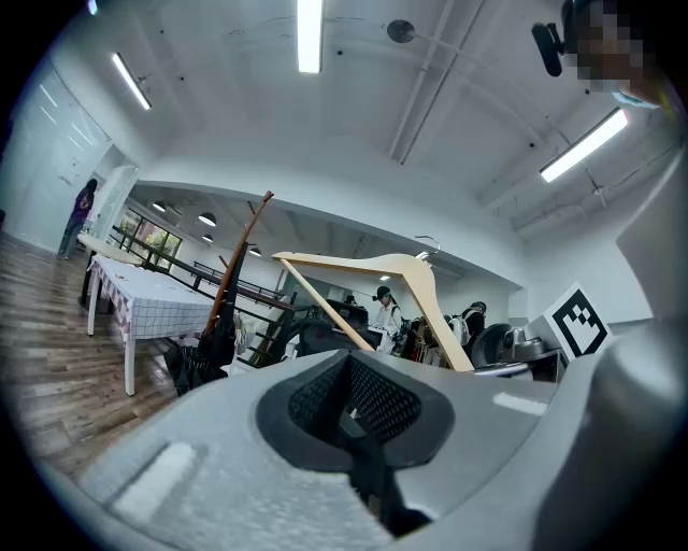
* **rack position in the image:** x=233, y=259
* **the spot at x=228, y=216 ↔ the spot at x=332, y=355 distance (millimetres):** 6962
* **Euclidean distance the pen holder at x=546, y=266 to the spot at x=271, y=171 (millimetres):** Not visible
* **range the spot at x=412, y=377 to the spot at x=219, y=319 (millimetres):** 1023
